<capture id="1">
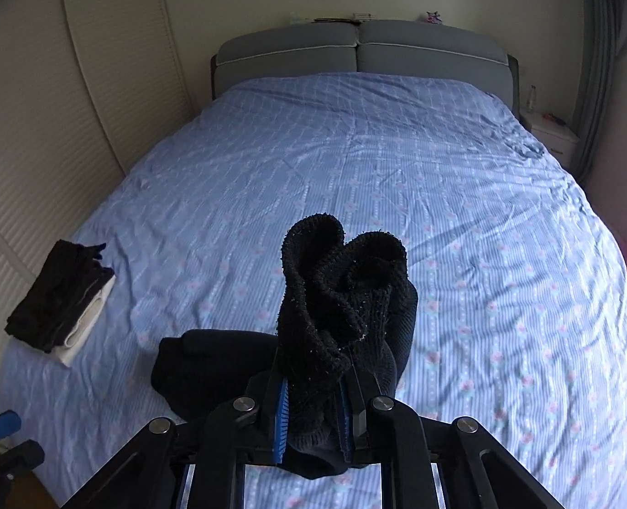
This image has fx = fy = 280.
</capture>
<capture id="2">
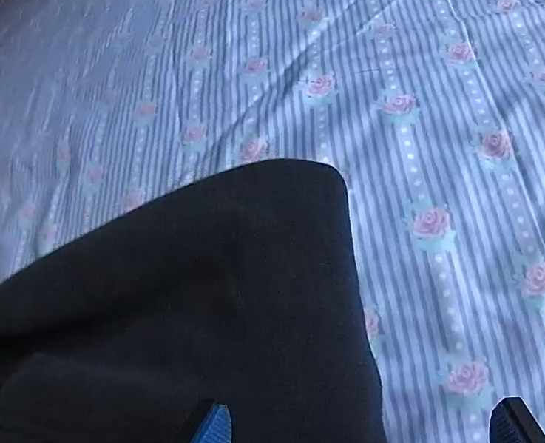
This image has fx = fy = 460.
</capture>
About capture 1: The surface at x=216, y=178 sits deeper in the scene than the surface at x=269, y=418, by 26.0 inches.
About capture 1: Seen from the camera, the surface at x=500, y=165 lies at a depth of 26.5 inches.
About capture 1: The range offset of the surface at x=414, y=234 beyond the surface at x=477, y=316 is 5.0 inches.
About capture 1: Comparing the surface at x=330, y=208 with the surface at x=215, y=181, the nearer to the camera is the surface at x=330, y=208.
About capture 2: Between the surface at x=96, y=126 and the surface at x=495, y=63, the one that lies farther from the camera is the surface at x=96, y=126.
